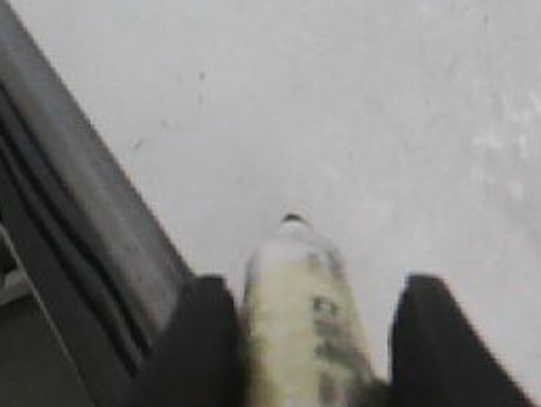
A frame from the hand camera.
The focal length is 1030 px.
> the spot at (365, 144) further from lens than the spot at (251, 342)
Yes
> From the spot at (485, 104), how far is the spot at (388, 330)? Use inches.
6.8 inches
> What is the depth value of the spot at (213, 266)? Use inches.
12.1 inches
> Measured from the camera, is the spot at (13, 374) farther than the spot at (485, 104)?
Yes
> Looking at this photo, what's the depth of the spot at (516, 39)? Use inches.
10.3 inches
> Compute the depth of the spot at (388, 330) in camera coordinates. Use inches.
4.0 inches
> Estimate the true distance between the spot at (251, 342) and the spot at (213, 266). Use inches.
8.2 inches
